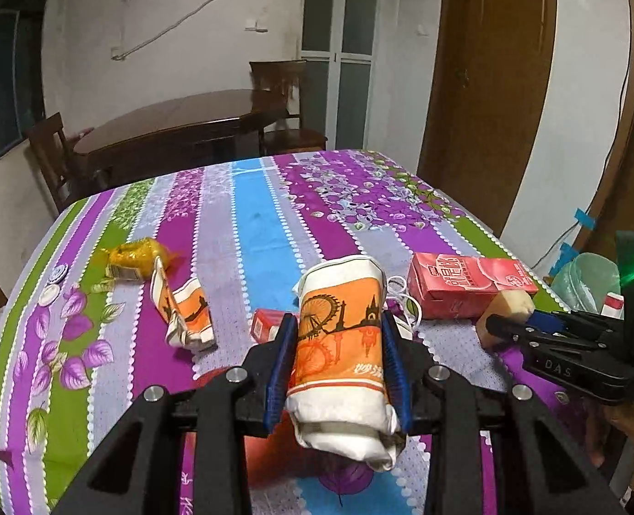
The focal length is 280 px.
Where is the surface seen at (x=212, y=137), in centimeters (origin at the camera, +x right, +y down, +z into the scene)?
(-36.4, -40.6, 85.5)

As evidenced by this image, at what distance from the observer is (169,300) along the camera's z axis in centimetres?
19.7

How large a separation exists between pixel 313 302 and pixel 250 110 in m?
1.04

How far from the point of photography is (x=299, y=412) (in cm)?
8.6

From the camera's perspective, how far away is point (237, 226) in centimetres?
35.2

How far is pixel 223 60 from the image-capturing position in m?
1.52

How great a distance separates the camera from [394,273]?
285 mm

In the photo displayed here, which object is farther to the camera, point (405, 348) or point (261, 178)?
point (261, 178)

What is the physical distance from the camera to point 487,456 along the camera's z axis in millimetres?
135

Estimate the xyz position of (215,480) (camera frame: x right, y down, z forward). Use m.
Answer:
(-0.022, 0.046, 0.042)

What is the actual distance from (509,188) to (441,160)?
0.72 metres

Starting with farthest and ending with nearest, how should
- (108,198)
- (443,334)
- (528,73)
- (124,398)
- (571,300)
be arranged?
(528,73) → (108,198) → (571,300) → (443,334) → (124,398)

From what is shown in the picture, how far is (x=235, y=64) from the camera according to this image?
61.90 inches

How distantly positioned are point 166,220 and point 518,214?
155.3 centimetres

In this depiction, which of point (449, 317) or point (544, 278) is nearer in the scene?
point (449, 317)

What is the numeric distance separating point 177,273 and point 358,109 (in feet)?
7.61

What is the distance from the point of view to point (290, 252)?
0.31 m

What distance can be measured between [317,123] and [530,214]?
1.74 meters

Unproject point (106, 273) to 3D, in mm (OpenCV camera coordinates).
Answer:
(-238, 18, 251)

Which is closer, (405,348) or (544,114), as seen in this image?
(405,348)

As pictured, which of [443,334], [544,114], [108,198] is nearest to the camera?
[443,334]

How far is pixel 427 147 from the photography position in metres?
1.83

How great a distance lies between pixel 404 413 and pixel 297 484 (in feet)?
0.40
